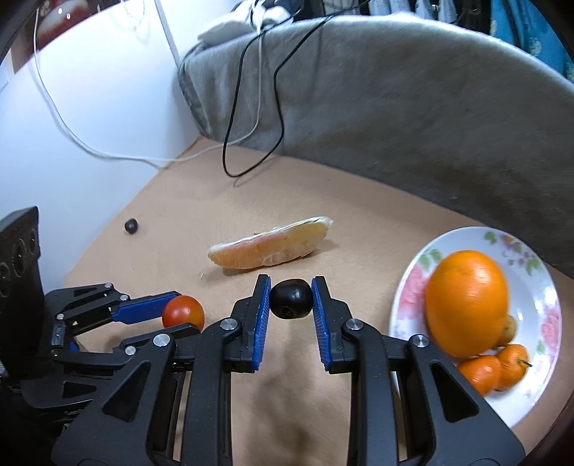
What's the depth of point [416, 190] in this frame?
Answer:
~217 mm
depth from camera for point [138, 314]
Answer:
~124 mm
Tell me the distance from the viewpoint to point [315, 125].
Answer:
~247 mm
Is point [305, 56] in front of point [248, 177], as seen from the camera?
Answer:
yep
